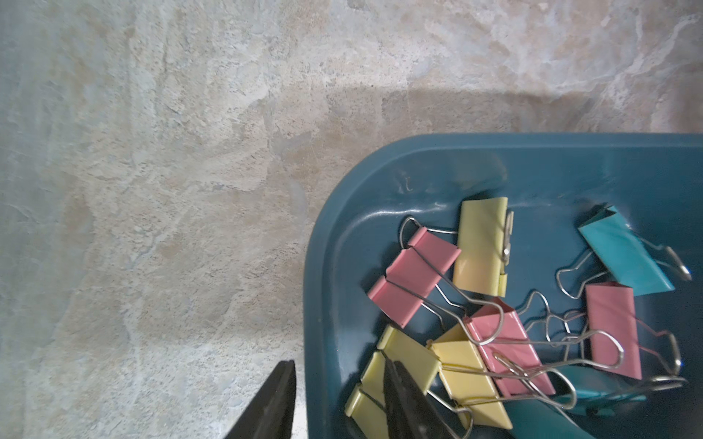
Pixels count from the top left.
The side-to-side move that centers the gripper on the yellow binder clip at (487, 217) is 0.076 m to the right.
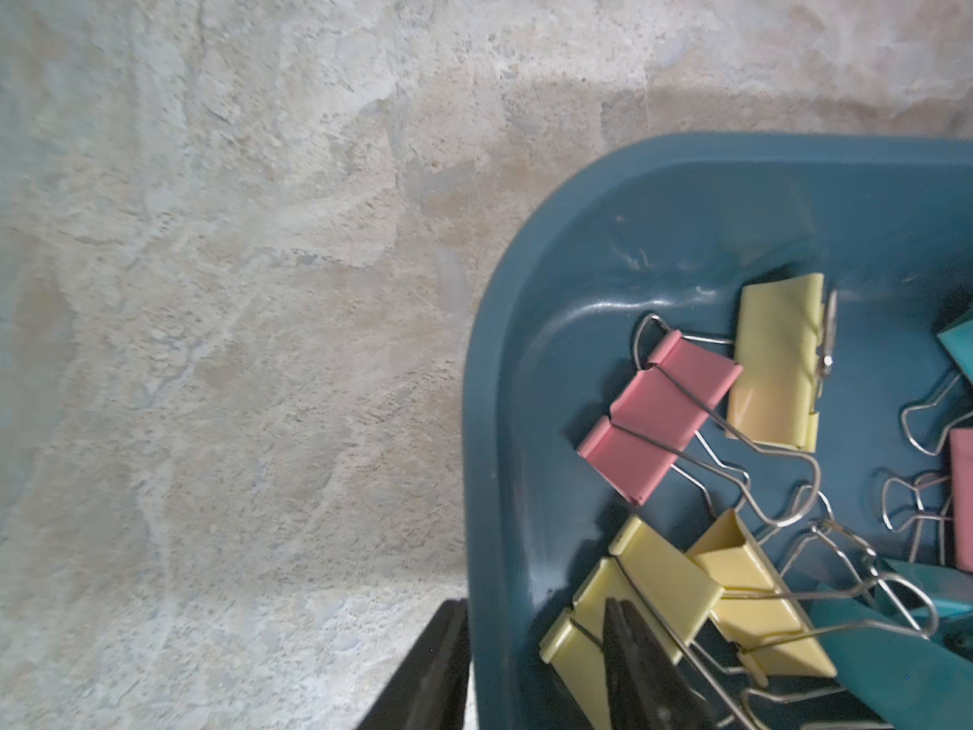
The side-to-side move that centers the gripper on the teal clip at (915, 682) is 0.102 m to the right.
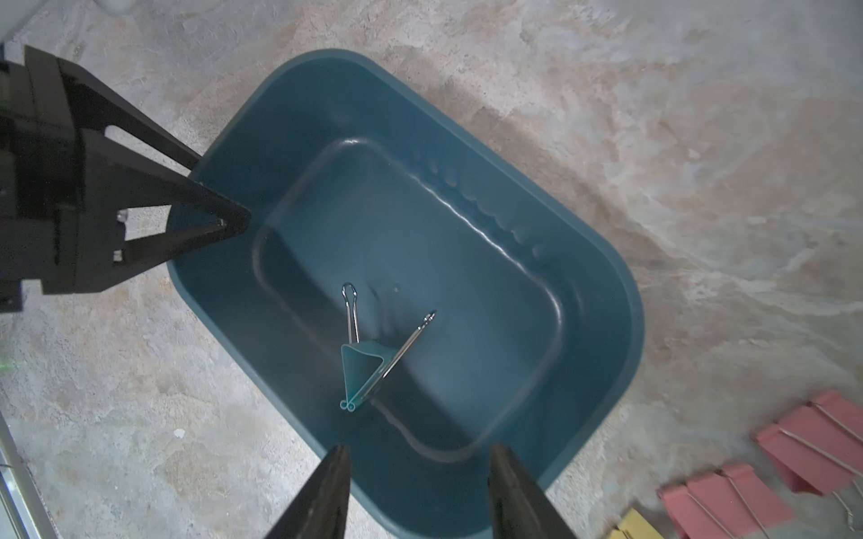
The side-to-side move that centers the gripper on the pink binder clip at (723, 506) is 0.167 m to the right.
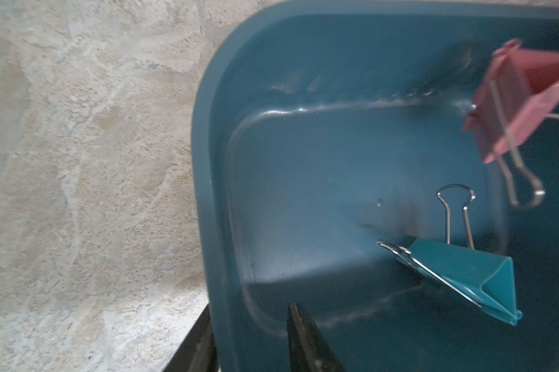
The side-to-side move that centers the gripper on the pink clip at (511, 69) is 0.123 m to the right.
